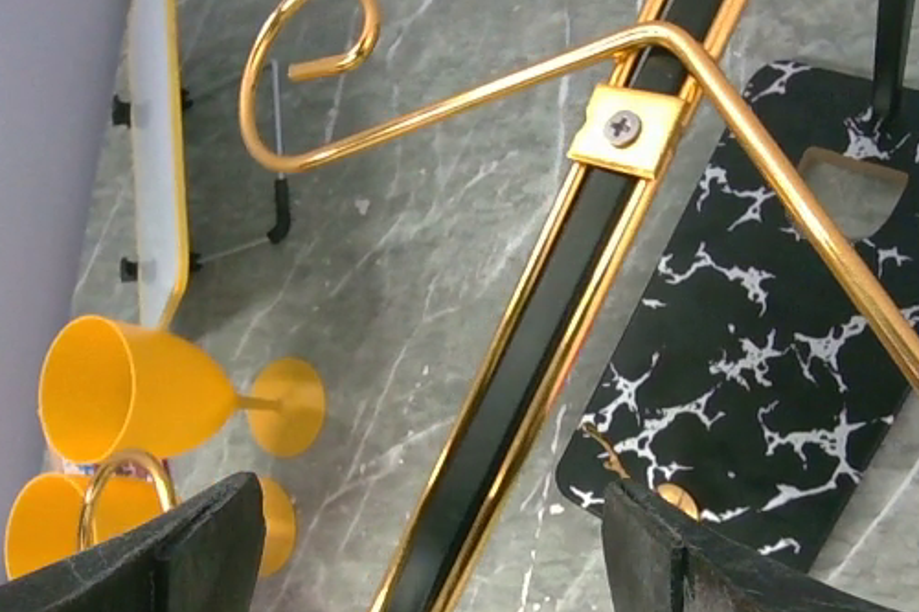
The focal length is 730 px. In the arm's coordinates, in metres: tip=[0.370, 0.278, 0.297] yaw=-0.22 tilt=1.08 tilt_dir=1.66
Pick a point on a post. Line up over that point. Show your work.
Post: at (502, 454)
Spot straight below the gripper: (458, 484)
Error right in the image ≈ 0.011 m
Error up in the image ≈ 0.007 m
Image right, in the arm's axes = (cos(yaw), sin(yaw)) = (cos(-0.22), sin(-0.22)) = (0.976, -0.218)
Image up, in the arm's axes = (-sin(yaw), cos(yaw)) = (0.218, 0.976)
Move = error right · image right + error up · image up = 0.011 · (0.976, -0.218) + 0.007 · (0.218, 0.976) = (0.012, 0.004) m
Target = tip + move = (0.370, 0.278) + (0.012, 0.004) = (0.382, 0.282) m
Distance to move = √(0.012² + 0.004²) = 0.013 m
Lined up before moving (within 0.02 m)? 0.013 < 0.02, so yes
